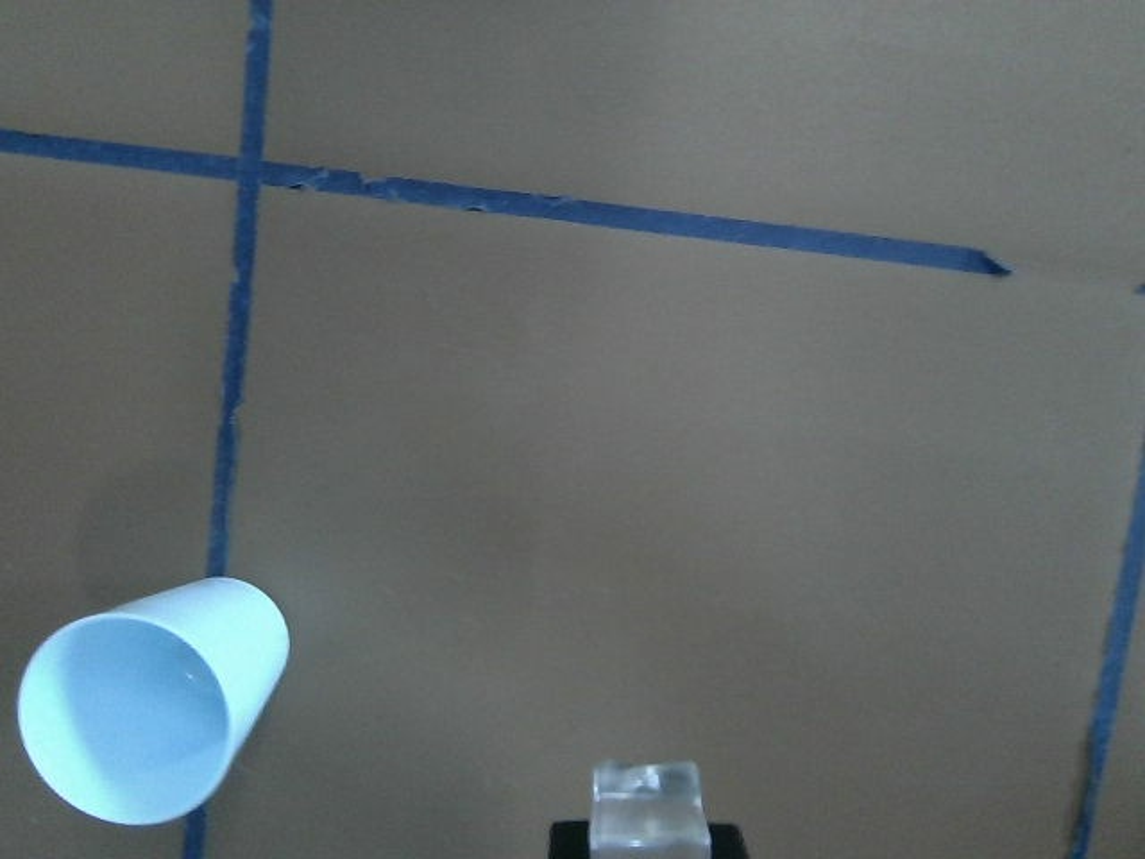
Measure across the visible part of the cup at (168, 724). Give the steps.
Real span ~ 7.5 cm
Endpoints: (127, 603), (195, 805)
Apparent span = sqrt((195 - 127)**2 + (805 - 603)**2) = 213 px
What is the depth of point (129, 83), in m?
0.347
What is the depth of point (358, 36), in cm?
34.3
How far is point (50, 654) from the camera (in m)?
0.289
